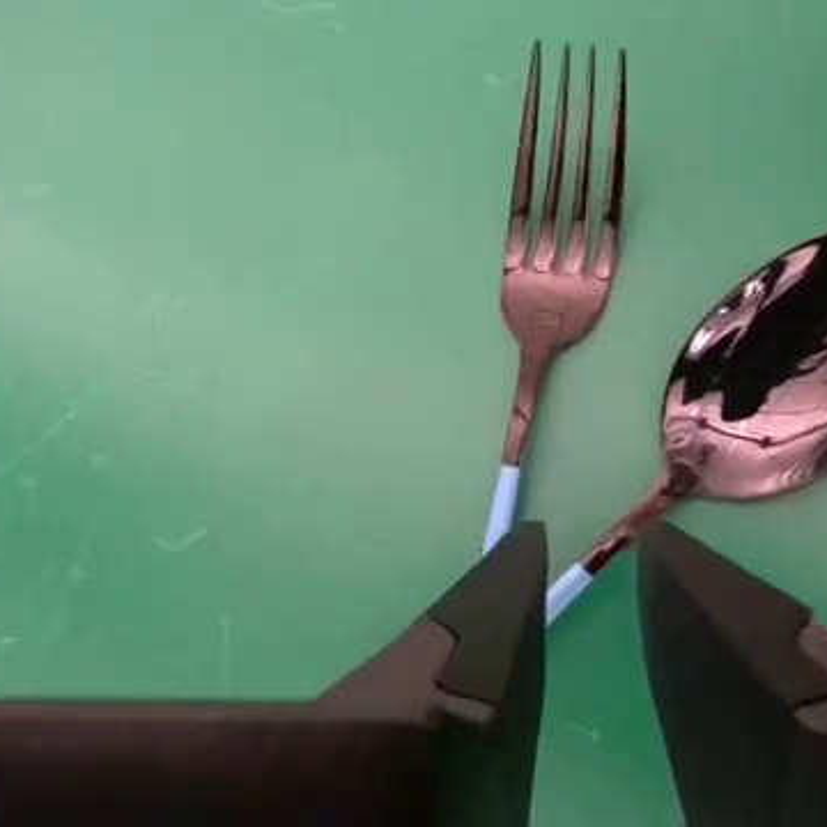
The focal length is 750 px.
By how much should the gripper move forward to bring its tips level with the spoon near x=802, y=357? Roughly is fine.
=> 1 inch
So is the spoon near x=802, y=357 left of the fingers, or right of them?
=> Right
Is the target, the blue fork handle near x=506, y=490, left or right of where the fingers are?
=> Left
